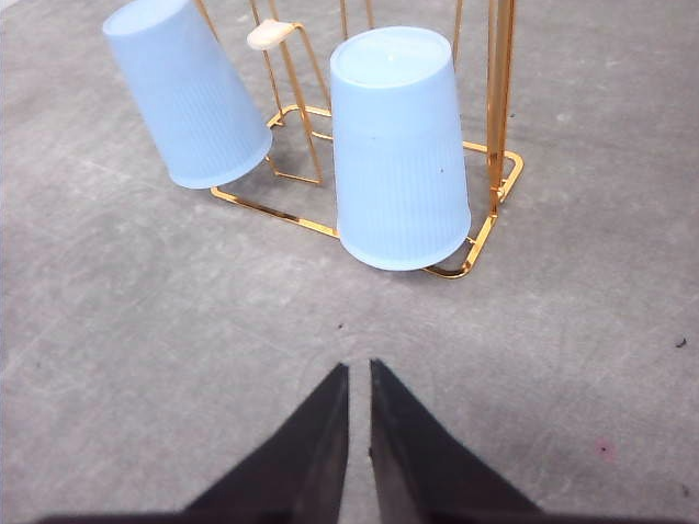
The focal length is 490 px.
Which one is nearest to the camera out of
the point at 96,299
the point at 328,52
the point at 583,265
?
the point at 583,265

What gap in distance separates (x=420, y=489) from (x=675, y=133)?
1.296 ft

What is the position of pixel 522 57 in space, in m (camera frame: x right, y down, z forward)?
(0.160, -0.188, 0.456)

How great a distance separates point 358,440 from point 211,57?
0.803 feet

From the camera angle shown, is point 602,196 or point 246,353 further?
point 602,196

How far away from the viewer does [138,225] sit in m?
0.405

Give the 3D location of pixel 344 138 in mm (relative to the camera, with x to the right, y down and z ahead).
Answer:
(-3, -61, 245)

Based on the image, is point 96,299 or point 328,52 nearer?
point 96,299

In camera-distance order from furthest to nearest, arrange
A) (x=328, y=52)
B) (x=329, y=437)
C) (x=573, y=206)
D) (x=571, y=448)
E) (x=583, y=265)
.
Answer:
(x=328, y=52), (x=573, y=206), (x=583, y=265), (x=571, y=448), (x=329, y=437)

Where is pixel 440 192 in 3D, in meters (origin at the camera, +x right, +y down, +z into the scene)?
(0.047, -0.036, 0.253)

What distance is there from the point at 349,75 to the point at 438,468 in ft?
0.619

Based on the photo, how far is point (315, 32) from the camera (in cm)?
55.2

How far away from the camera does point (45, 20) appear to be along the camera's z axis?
0.705m

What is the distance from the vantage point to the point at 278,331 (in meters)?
0.318

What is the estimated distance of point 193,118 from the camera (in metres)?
0.321

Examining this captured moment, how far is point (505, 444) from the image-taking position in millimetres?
253

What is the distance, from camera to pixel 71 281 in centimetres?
37.8

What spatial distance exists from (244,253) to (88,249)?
13.2 cm

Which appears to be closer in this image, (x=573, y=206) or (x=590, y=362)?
(x=590, y=362)

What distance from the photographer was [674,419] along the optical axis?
0.807 ft

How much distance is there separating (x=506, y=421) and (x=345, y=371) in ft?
0.553

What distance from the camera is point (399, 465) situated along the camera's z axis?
0.079 m

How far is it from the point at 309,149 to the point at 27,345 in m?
0.242
